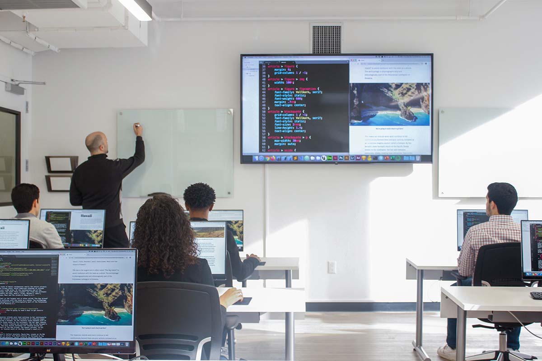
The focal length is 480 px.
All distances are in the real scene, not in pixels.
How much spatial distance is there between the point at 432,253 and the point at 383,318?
2.81 feet

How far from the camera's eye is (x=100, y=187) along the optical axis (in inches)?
169

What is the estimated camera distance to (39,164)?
16.6 feet

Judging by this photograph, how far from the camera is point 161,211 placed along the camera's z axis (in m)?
2.08

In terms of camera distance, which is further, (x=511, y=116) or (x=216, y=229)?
(x=511, y=116)

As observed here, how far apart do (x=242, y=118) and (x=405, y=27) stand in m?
1.92

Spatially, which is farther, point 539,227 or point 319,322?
point 319,322

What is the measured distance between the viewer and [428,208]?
4.94 metres

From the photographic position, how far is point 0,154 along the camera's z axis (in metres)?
4.59

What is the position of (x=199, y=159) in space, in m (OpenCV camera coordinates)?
(-0.75, -0.21, 4.96)

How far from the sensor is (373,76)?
4.79 metres

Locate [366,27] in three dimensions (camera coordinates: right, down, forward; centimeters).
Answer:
(98, -158, 490)

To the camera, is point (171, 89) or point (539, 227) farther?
point (171, 89)

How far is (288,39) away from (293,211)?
1787 millimetres

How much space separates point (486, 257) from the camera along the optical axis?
3.11m

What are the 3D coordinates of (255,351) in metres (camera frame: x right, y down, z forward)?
(-0.12, 1.36, 3.80)

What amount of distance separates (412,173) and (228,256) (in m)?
2.64

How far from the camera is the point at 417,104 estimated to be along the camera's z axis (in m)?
4.79

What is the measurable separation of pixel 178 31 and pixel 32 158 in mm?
2054

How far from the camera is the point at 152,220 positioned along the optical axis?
81.6 inches

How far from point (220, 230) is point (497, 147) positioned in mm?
3310
